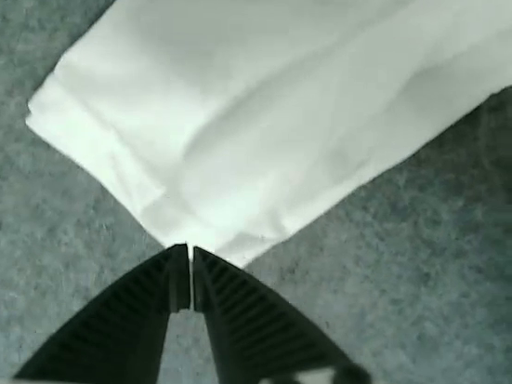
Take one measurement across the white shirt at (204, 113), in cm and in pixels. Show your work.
Physical size: about 20.3 cm
Endpoints: (29, 113), (466, 113)
Size in the image = 466 - 29 = 437 px
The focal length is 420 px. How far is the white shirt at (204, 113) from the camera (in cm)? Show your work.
Distance from the camera = focal length * physical size / size in the image = 420 * 20.3 / 437 = 19.5 cm
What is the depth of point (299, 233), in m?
0.211
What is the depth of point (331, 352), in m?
0.085
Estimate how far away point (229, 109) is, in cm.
19.6
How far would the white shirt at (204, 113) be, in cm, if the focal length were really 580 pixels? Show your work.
Distance from the camera = focal length * physical size / size in the image = 580 * 20.3 / 437 = 26.9 cm
